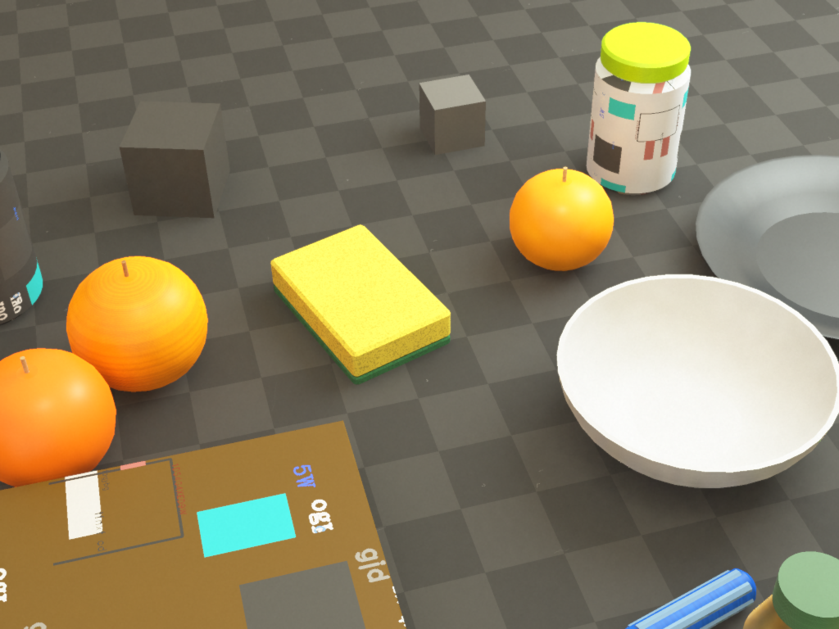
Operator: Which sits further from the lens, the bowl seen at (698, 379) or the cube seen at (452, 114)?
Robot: the cube
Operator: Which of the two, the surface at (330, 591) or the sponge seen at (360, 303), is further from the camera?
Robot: the sponge seen at (360, 303)
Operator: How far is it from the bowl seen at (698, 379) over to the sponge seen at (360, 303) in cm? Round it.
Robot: 21 cm
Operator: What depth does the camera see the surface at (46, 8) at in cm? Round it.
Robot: 109 cm
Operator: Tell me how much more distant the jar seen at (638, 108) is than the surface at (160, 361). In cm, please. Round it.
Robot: 12 cm
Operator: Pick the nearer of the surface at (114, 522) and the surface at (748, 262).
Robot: the surface at (114, 522)
